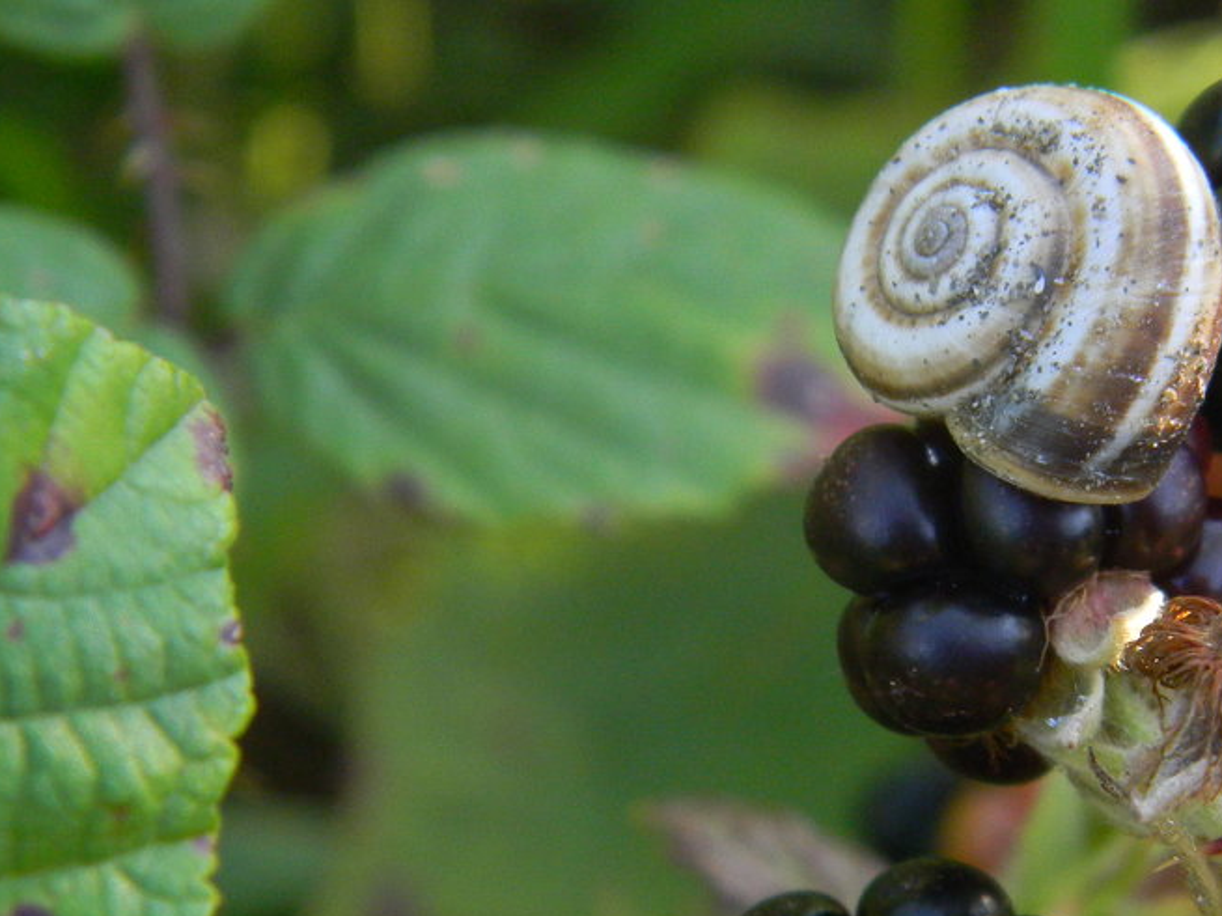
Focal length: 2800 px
Give me the depth of the snail shell seen at column 1041, row 290.
1: 1.4 inches
2: 2.3 inches
3: 3.9 inches
4: 0.8 inches
Answer:
3
Which is more close to camera, the black blackberry cluster seen at column 989, row 581 or the background leaf seen at column 549, row 331?
1: the background leaf
2: the black blackberry cluster
Answer:
2
depth of pixel column 545, row 243
1: 6.5 inches
2: 11.9 inches
3: 21.7 inches
4: 3.6 inches
Answer:
1
Camera distance of pixel column 560, row 569?
1: 5.1 inches
2: 8.3 inches
Answer:
2
Depth to pixel column 146, row 905, please.
1: 3.8 inches
2: 1.0 inches
3: 1.9 inches
4: 0.5 inches
Answer:
1
Is it more than 2 inches from the camera to pixel column 176, row 657?
1: No
2: Yes
Answer:
2
Can you estimate how far the background leaf seen at column 549, row 331 is from pixel column 545, row 243, in inches?
Answer:
0.2 inches
